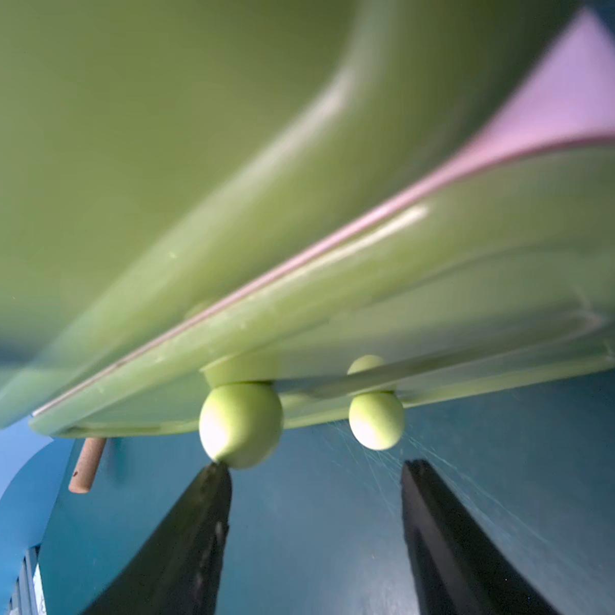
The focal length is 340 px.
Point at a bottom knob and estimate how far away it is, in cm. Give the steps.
Position in the image: (377, 421)
Edges: (349, 424), (404, 418)
Size in pixels = sqrt((404 - 349)**2 + (424 - 418)**2) = 55 px
Real size ~ 2.1 cm
Depth = focal length * real size / size in pixels = 340 * 2.1 / 55 = 13.0 cm
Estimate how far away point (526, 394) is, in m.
0.151
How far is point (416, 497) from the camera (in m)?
0.085
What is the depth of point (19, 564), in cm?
55.6
